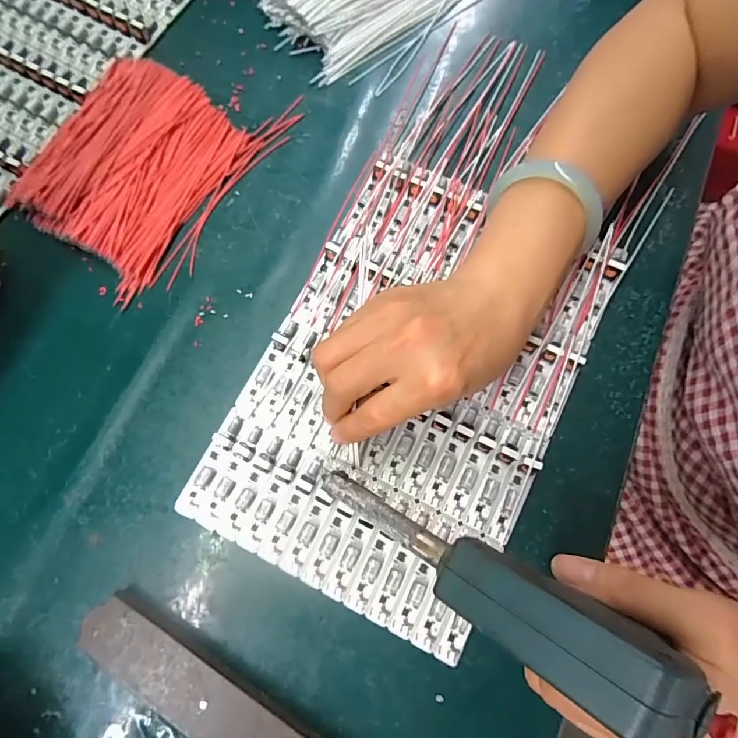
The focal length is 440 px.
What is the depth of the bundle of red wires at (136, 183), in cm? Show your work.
Opposite edges: (296, 99), (125, 307)
Real size ≈ 20.0 cm
Apparent size = √((296 - 125)² + (307 - 99)²) = 269 px
Depth = focal length · real size / apparent size = 440 · 20.0 / 269 = 32.7 cm
